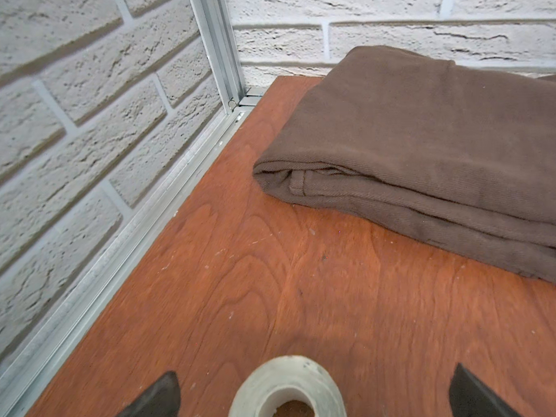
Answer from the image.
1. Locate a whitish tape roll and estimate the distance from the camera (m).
(x=287, y=407), 0.15 metres
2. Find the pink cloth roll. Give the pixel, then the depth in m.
No pink cloth roll in view, so I can't say.
